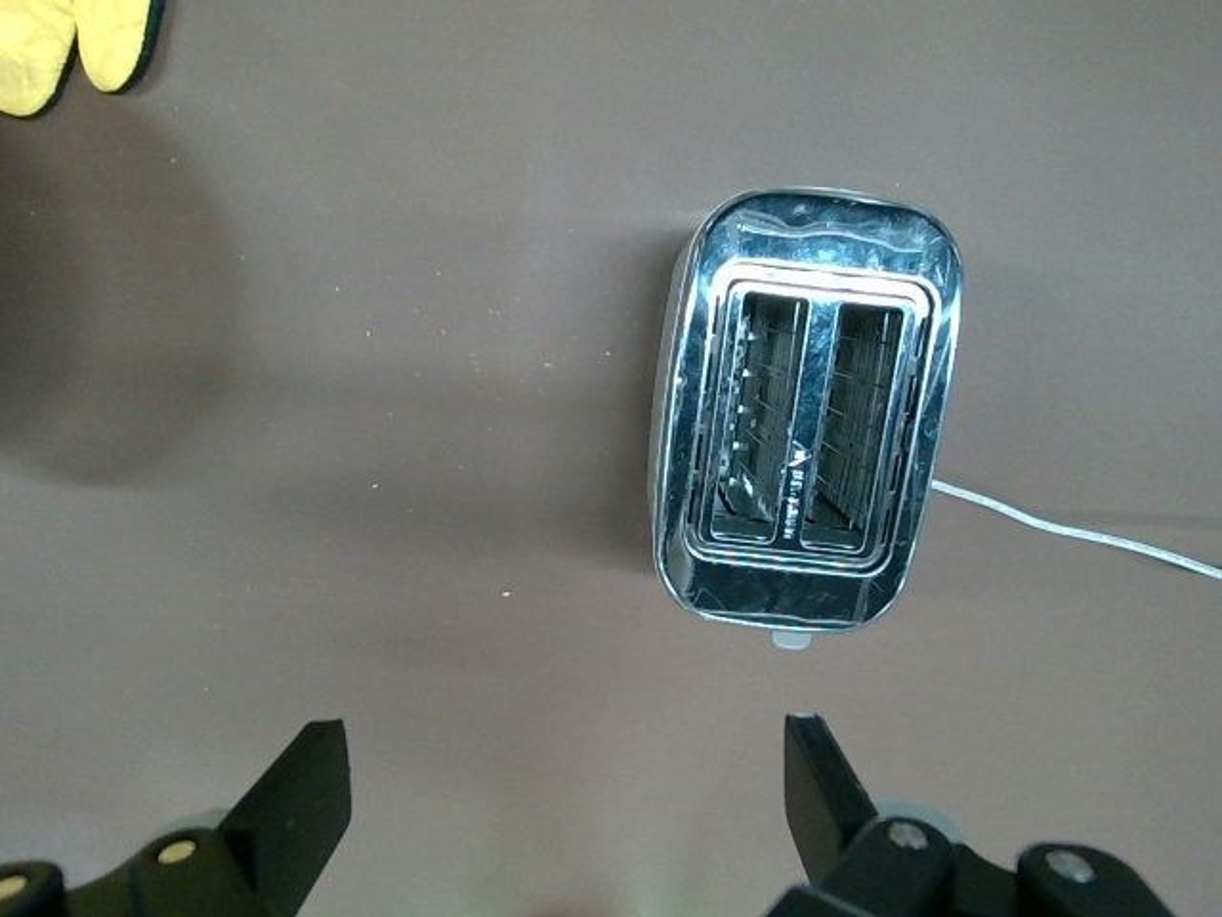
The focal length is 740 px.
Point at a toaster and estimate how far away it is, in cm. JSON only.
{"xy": [812, 459], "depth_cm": 41.3}
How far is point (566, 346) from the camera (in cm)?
58.0
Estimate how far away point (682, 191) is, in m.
0.56
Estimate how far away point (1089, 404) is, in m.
0.58
